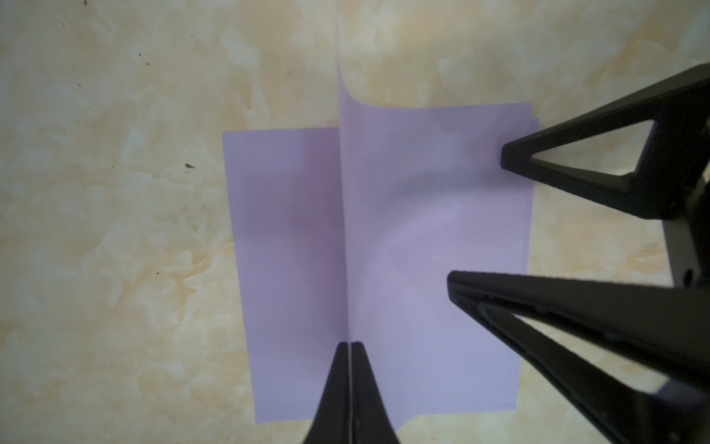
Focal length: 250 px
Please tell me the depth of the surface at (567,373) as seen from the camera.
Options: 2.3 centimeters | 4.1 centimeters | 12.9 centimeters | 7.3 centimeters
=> 7.3 centimeters
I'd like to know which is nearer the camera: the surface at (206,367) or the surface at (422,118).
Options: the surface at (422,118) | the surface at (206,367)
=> the surface at (422,118)
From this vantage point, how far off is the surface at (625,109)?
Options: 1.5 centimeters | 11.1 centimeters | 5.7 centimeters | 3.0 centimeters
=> 11.1 centimeters
